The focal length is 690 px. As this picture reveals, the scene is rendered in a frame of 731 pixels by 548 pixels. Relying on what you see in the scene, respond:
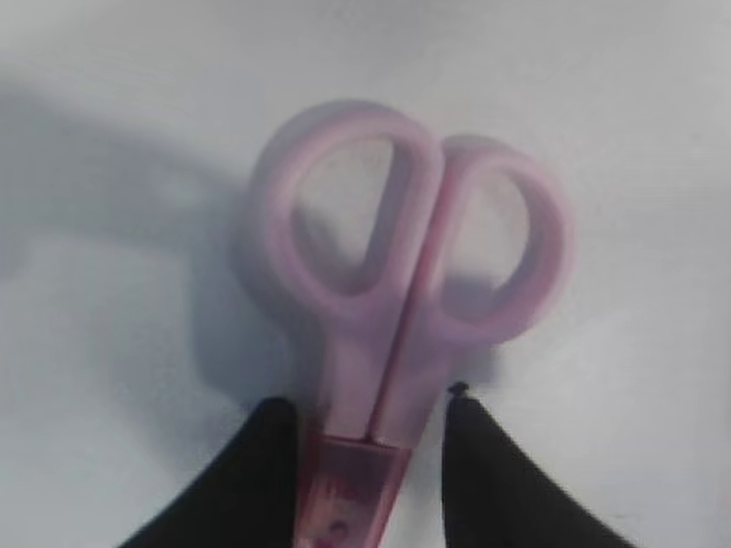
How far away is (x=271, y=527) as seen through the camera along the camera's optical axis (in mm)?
96

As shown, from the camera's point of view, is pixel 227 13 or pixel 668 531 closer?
pixel 227 13

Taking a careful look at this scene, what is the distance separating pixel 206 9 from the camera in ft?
0.332

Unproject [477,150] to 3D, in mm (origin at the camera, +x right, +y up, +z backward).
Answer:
(18, 20, -113)

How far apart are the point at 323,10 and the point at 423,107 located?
21mm

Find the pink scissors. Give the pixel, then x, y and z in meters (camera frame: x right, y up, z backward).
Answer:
[396, 304], at (0.005, -0.005, -0.116)

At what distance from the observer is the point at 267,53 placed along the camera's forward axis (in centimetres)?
10.4

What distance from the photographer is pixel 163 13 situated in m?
0.100

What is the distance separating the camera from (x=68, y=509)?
11.6cm

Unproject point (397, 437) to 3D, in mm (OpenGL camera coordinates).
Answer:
(6, -29, -122)

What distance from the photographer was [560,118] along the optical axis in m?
0.116

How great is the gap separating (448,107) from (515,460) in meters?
0.056

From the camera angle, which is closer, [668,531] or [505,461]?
[505,461]

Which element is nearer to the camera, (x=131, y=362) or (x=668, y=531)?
(x=131, y=362)

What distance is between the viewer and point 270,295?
4.41 inches

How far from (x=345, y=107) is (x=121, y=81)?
0.034 m

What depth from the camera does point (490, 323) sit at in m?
0.121

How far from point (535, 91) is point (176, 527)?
0.085 m
